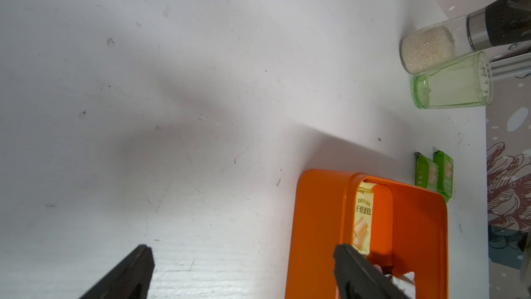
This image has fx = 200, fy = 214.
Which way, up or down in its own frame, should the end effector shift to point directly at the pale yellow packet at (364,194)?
Down.
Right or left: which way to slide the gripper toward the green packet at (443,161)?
Right.
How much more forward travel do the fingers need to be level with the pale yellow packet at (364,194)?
11.4 cm.
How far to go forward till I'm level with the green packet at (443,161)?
23.6 cm.
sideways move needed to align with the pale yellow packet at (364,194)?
Right 13.8 cm.
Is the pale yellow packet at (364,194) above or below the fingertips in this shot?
Above.
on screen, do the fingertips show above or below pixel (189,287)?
Above.
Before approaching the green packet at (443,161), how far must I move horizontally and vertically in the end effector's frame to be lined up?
Right 35.4 cm, down 10.3 cm.
